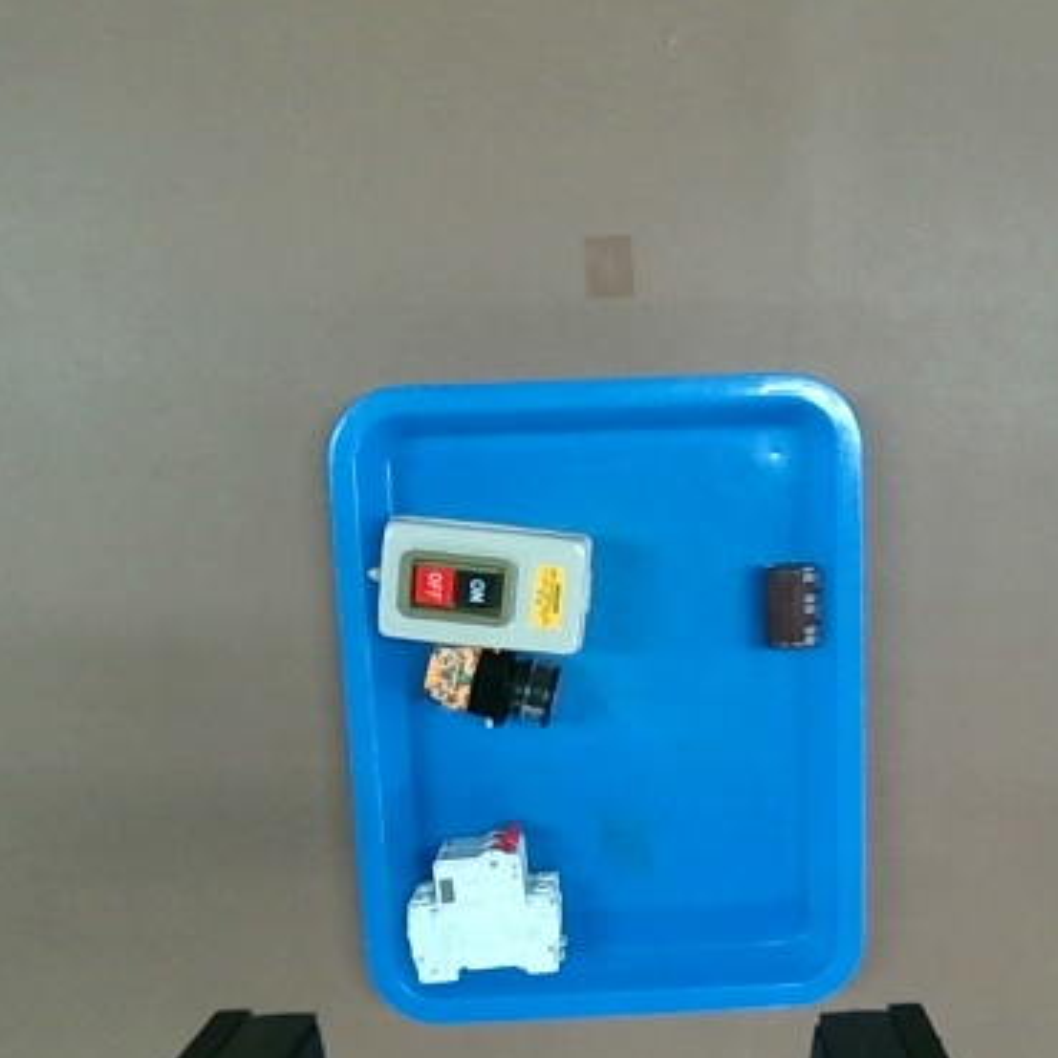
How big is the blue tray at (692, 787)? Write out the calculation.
Real size: about 32.9 cm
Opposite edges: (591, 383), (615, 1014)
Apparent size = sqrt((615 - 591)^2 + (1014 - 383)^2) = 631 px
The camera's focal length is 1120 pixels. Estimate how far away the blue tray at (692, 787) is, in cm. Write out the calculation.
Distance from the camera = focal length * real size / apparent size = 1120 * 32.9 / 631 = 58.4 cm
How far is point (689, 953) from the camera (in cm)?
61.3
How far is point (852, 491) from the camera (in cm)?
55.6
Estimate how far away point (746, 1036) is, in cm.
63.1
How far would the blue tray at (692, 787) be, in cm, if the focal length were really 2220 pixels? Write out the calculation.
Distance from the camera = focal length * real size / apparent size = 2220 * 32.9 / 631 = 115.7 cm
